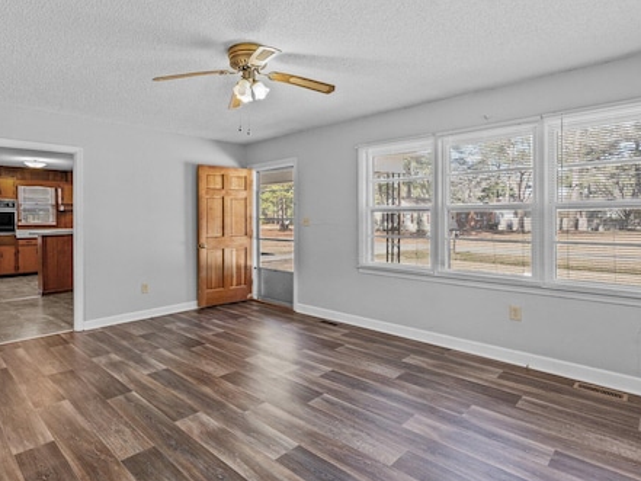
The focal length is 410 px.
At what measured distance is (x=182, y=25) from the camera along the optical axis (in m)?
2.25

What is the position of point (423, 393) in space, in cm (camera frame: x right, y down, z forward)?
(72, 109, 312)

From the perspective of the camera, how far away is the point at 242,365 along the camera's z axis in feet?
11.4

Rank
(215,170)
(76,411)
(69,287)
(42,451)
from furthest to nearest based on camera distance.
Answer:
(69,287) → (215,170) → (76,411) → (42,451)

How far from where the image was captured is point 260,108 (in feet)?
13.4

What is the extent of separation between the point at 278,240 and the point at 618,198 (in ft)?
13.6

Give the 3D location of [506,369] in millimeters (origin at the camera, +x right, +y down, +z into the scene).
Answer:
(1495, 1045, 3632)

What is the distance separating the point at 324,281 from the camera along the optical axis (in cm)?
518

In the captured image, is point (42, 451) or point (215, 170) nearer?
point (42, 451)

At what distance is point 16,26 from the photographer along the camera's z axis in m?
2.13

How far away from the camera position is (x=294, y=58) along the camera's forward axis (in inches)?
113

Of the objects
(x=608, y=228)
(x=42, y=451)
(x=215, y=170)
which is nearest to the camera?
(x=42, y=451)

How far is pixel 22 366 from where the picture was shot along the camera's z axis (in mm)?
3221

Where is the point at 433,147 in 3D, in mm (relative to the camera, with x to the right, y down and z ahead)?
(1110, -949, 4189)

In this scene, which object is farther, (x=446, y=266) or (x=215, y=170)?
(x=215, y=170)

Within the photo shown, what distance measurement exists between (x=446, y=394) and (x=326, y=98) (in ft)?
8.88

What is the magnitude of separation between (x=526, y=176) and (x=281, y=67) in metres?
2.30

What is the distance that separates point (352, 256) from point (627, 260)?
2448 mm

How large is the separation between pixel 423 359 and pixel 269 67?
2805 mm

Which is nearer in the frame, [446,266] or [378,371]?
[378,371]

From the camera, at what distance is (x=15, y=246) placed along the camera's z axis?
7.93m

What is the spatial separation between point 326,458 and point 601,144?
9.97 feet

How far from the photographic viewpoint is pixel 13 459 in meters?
2.02
